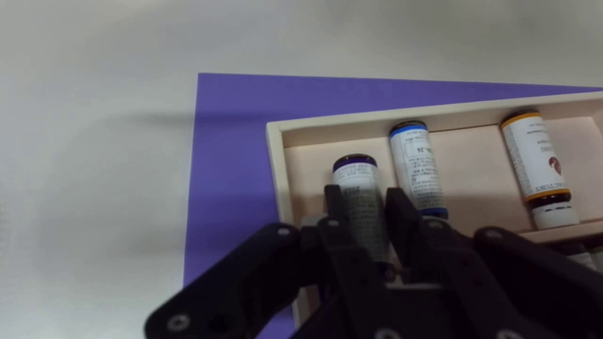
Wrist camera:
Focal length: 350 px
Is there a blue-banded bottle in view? yes
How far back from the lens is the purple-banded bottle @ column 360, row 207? 171 mm
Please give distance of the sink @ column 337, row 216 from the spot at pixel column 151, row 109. sink not visible
